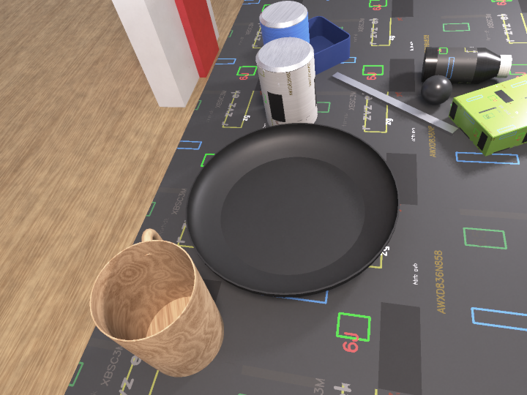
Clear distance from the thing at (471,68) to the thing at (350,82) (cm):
4.7 centimetres
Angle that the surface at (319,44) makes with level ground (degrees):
0 deg
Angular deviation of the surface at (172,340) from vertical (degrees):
1 deg
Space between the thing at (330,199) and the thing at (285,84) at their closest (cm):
0.8 centimetres
